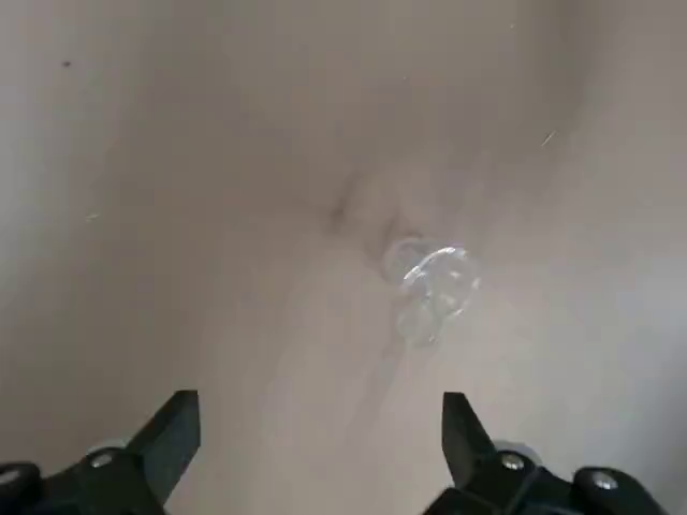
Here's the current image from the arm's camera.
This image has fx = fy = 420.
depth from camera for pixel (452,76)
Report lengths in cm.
30.2

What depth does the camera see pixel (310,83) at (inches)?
11.0

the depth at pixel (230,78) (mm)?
266

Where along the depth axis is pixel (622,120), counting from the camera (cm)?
34.6

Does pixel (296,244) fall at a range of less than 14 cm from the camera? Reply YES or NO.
NO

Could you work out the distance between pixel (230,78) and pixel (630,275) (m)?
0.386

